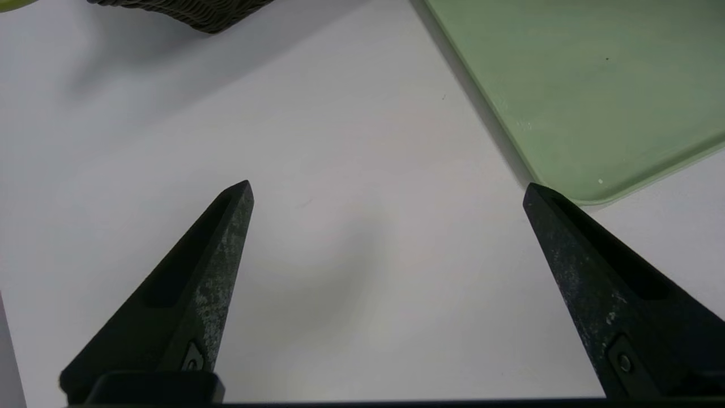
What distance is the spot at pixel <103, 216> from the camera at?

0.310 m from the camera.

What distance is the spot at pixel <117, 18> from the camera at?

0.344 m from the camera.

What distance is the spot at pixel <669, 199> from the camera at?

0.232 m from the camera.

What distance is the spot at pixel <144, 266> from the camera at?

0.294 m from the camera.

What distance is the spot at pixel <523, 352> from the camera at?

0.233 m from the camera.

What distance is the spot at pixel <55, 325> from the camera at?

0.300 m from the camera.

